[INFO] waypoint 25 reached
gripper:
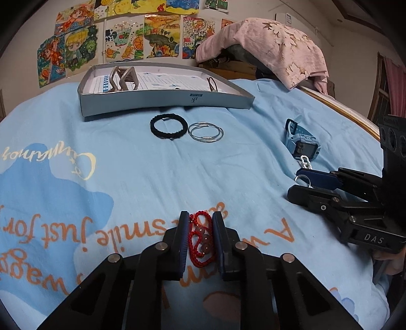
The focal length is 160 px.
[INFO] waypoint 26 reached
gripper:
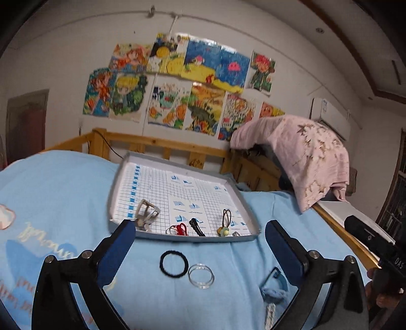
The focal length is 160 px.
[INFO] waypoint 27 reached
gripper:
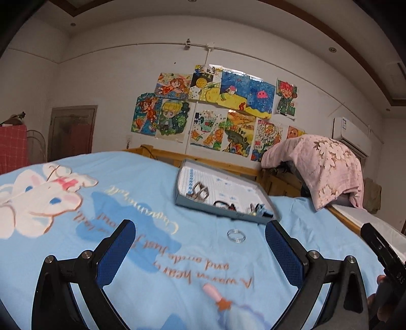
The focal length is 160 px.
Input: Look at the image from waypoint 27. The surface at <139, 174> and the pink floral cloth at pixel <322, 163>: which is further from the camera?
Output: The pink floral cloth at pixel <322, 163>, by depth.
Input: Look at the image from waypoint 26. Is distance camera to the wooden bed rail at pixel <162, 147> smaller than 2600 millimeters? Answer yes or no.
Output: yes
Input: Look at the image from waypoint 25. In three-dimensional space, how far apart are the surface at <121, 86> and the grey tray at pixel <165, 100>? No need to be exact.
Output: Roughly 74 millimeters in a straight line.
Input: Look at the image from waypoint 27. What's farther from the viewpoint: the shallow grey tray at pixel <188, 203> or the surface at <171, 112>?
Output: The surface at <171, 112> lies farther out.
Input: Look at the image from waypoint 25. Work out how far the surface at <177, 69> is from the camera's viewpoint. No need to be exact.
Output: It's about 395 millimeters away.
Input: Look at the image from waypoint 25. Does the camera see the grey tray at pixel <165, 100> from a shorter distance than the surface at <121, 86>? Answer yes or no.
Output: no
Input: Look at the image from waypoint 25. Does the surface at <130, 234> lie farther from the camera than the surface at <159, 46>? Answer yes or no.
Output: no
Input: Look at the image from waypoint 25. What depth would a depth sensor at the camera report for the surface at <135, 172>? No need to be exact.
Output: Somewhere near 136 millimeters.
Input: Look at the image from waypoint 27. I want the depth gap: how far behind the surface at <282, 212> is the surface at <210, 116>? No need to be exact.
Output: About 737 millimeters.
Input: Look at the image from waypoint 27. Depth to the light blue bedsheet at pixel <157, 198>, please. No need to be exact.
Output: Somewhere near 390 millimeters.
